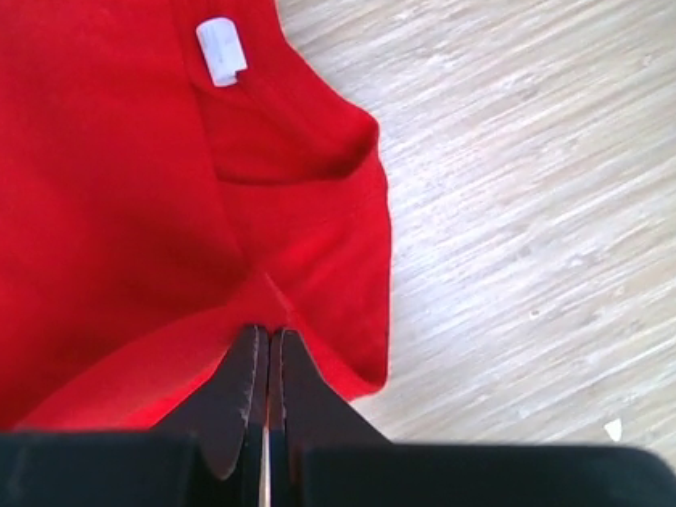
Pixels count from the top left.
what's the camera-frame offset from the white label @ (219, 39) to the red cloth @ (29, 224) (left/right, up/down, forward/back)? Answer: 3.2 inches to the left; 3.0 inches down; 0.4 inches forward
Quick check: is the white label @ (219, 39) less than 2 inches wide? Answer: yes
